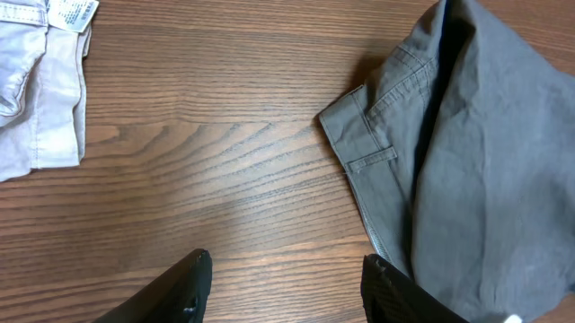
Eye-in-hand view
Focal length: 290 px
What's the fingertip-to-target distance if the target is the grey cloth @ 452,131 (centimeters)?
about 20.2 cm

